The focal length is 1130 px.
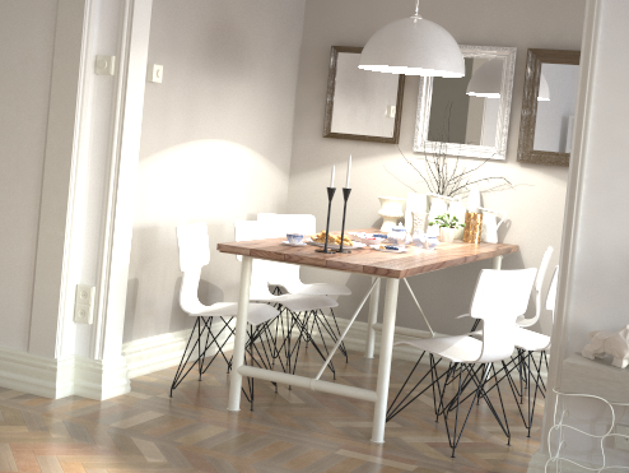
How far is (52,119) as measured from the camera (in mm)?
4941

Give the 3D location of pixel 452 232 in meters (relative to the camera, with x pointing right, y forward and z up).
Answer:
(0.74, 6.15, 0.02)

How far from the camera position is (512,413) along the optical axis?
18.4ft

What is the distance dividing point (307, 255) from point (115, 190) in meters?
0.92

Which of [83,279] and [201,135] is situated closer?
[83,279]

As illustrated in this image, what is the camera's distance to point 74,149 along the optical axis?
4912mm

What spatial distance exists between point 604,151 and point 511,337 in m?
1.06

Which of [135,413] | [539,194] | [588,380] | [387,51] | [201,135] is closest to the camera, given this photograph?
[588,380]

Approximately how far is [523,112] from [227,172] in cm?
169

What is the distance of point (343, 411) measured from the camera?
530cm

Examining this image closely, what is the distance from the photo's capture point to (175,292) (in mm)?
5878

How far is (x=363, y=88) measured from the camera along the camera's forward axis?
6756 mm

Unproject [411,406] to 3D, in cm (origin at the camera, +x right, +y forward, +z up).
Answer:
(47, 555, -82)

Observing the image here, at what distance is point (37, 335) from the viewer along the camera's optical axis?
16.5 feet

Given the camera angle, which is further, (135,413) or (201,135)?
(201,135)

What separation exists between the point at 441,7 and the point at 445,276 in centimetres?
156

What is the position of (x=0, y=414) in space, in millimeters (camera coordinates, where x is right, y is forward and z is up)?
(-1288, 4616, -731)

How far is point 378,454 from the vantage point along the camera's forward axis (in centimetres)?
464

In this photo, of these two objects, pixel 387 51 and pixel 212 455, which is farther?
pixel 387 51

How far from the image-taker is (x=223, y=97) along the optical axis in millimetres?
6089

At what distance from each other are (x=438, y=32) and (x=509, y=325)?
4.94 ft

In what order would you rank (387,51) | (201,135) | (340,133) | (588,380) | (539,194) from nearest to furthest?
(588,380)
(387,51)
(201,135)
(539,194)
(340,133)

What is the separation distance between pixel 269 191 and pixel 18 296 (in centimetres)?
207
